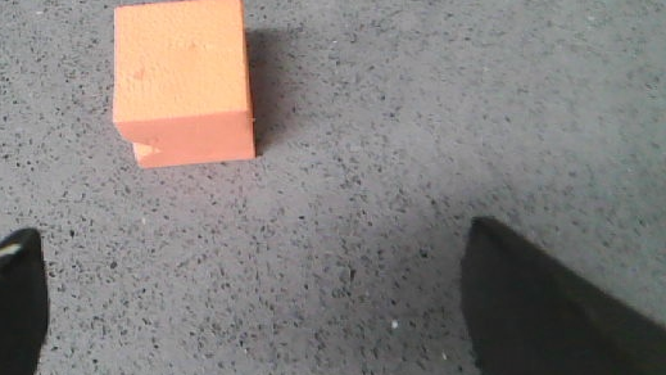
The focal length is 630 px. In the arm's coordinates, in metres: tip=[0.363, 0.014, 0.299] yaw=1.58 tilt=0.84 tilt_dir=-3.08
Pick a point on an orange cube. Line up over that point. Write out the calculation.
Orange cube: pixel (182, 77)
Going straight down, the gripper lands at: (293, 364)
Offset right in the picture ≈ -0.042 m
Offset up in the picture ≈ 0.111 m
Picture right, in the arm's axes = (cos(yaw), sin(yaw)) = (cos(1.58), sin(1.58)) = (-0.009, 1.000)
Picture up, in the arm's axes = (-sin(yaw), cos(yaw)) = (-1.000, -0.009)
Move = offset right × picture right + offset up × picture up = -0.042 × (-0.009, 1.000) + 0.111 × (-1.000, -0.009) = (-0.111, -0.043) m
Target = tip + move = (0.363, 0.014) + (-0.111, -0.043) = (0.252, -0.029) m
Distance to move = √((-0.111)² + (-0.043)²) = 0.119 m
Lined up to begin with (within 0.02 m)? 0.119 ≥ 0.02, so no
